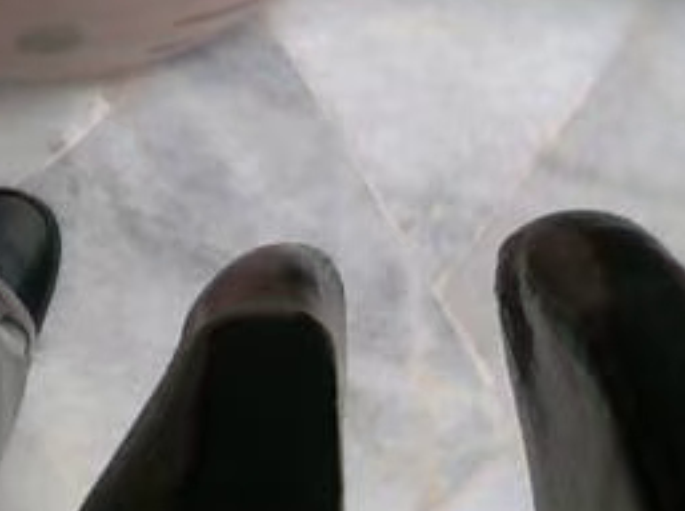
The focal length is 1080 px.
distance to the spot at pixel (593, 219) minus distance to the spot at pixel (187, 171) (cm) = -53
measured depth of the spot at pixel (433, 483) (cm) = 66
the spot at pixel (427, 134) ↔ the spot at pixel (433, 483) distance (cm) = 21
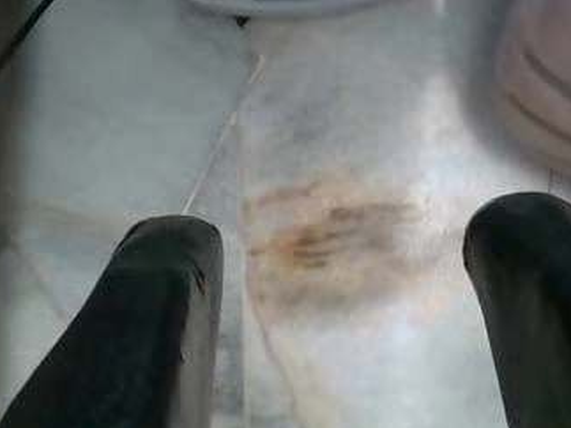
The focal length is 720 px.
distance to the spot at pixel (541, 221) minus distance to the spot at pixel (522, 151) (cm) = -50
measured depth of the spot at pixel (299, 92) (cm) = 62
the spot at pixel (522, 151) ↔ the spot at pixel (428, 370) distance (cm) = 20
